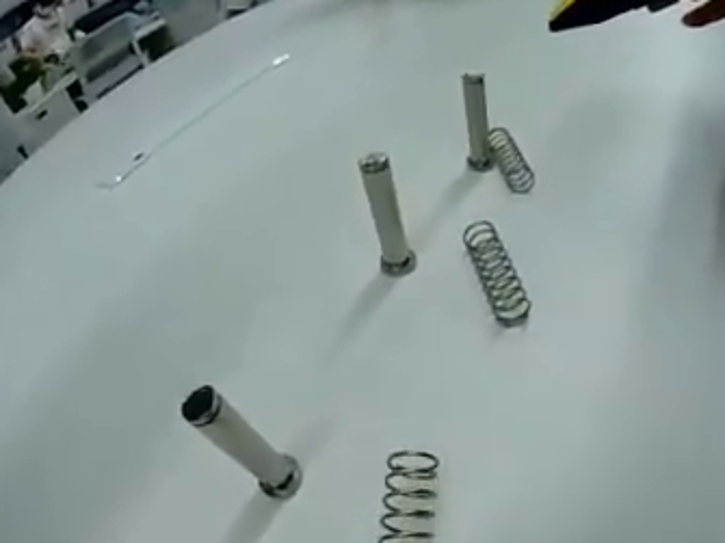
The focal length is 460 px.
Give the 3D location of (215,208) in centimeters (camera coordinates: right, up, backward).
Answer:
(-10.1, 4.6, -30.6)

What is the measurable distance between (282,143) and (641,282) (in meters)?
0.274

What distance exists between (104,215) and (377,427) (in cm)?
34.1

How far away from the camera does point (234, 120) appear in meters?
0.428

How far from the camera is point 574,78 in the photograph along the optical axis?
0.340m

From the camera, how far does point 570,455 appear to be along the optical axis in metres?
0.133

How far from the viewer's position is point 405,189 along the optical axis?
0.262m

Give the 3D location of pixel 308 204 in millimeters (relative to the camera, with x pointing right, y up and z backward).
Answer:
(-33, 41, -276)

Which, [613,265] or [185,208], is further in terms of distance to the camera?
[185,208]

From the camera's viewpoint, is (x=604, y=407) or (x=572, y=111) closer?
(x=604, y=407)

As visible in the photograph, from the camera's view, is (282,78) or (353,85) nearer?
(353,85)

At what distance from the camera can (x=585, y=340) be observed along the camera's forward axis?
0.536ft

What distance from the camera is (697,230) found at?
191mm

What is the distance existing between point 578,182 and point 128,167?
42.3 cm

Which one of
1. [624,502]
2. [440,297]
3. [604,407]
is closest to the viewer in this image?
[624,502]

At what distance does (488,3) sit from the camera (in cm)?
60.2

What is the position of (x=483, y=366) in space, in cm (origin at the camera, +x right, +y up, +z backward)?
(4.6, -3.5, -16.7)

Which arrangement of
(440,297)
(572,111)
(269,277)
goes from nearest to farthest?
(440,297), (269,277), (572,111)

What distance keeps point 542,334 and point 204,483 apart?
14.8cm

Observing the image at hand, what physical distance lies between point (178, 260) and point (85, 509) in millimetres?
158

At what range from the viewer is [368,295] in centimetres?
20.8

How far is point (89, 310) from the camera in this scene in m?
0.271

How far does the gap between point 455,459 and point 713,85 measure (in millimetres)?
425
